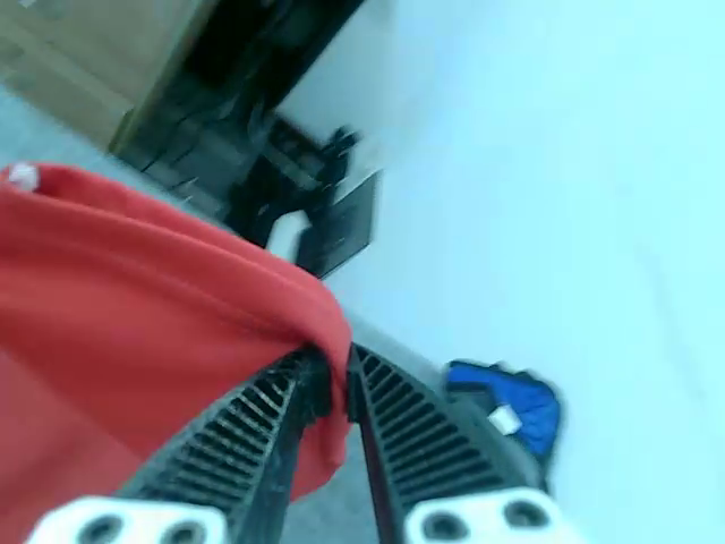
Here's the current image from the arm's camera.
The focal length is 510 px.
Quick one: pixel (572, 427) nearer the lens than pixel (515, 302)? (yes/no) -> Yes
Estimate depth: pixel (66, 112). -> Looks like 110.7 centimeters.
How far from the camera would you say pixel (333, 91) is? -> I'd estimate 130.0 centimeters.
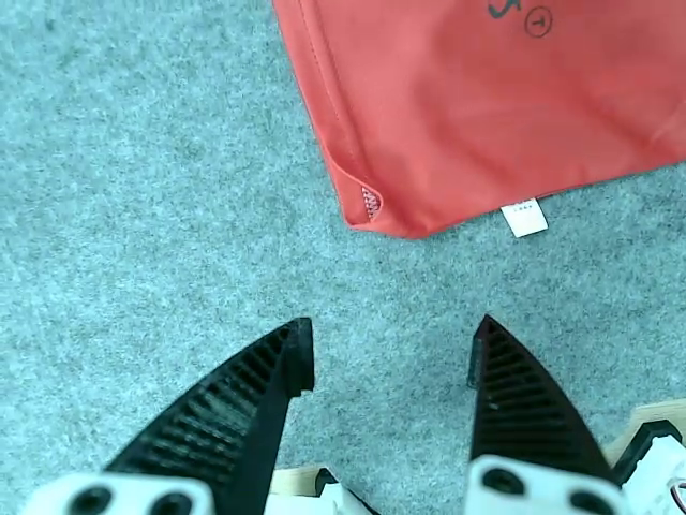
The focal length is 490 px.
Quick one: pixel (558, 334) nearer the lens than pixel (493, 407)? (yes/no) -> No
Estimate depth: the white tag at (525, 218). -> Looks like 22.0 centimeters.
How far from the camera would you say pixel (596, 406) is? -> I'd estimate 24.7 centimeters.
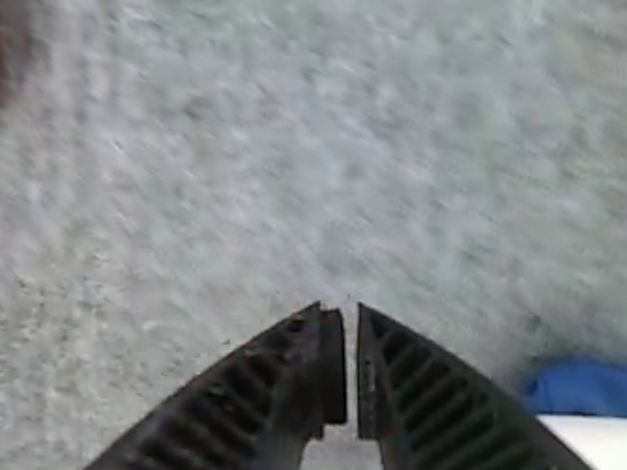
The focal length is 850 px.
Quick one: pixel (281, 384) nearer the lens than pixel (620, 431)? (yes/no) -> Yes
Estimate depth: pixel (560, 218). -> Looks like 19.6 centimeters.
How far from the camera would you say pixel (500, 302) is? -> I'd estimate 20.7 centimeters.
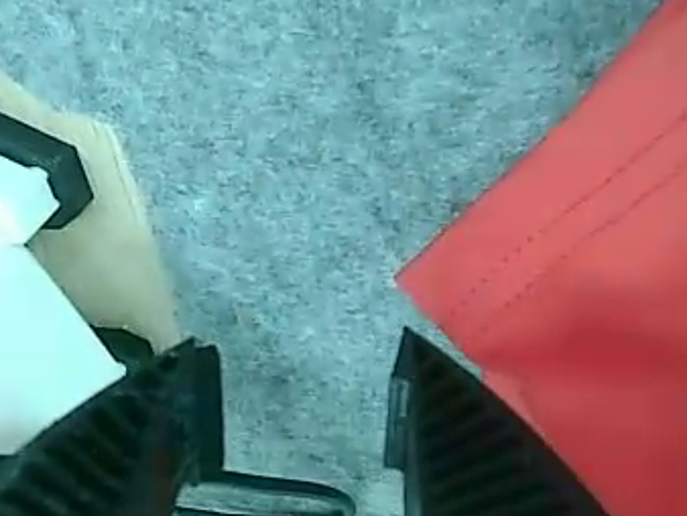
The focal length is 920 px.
Quick one: pixel (503, 309) nearer the lens than pixel (543, 84)? (yes/no) -> No
Estimate depth: pixel (131, 68). -> Looks like 16.6 centimeters.
How far from the camera would you say pixel (389, 208) is? -> I'd estimate 17.2 centimeters.
